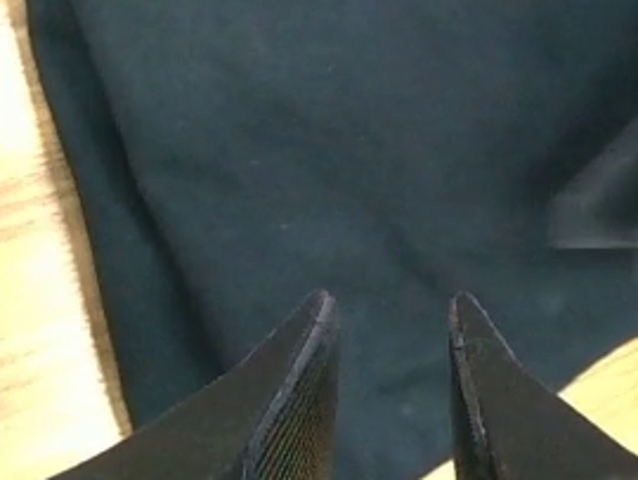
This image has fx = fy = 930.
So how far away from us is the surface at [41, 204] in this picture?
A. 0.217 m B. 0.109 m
A
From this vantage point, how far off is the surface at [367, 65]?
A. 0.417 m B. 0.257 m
B
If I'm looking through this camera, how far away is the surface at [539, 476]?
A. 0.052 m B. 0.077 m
B
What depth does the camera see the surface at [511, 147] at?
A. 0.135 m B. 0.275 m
B
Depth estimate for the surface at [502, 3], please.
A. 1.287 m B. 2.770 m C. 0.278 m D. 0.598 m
C
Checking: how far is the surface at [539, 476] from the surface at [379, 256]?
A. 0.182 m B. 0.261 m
A
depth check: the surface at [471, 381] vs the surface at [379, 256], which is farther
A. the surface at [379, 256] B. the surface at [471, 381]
A
